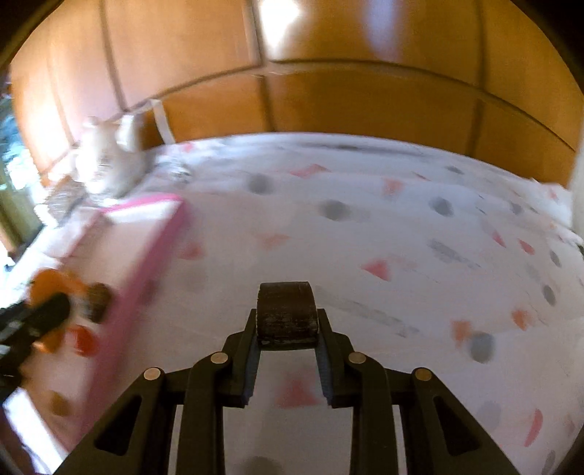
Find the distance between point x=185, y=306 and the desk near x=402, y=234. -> ~218 mm.
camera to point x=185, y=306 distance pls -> ~174 mm.
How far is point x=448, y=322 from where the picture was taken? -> ~142 mm.
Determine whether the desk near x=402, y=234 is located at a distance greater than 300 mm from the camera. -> No.
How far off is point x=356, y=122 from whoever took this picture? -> ~326 mm.
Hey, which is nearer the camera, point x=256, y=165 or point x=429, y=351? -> Point x=429, y=351.
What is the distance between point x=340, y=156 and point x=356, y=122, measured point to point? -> ~83 mm.
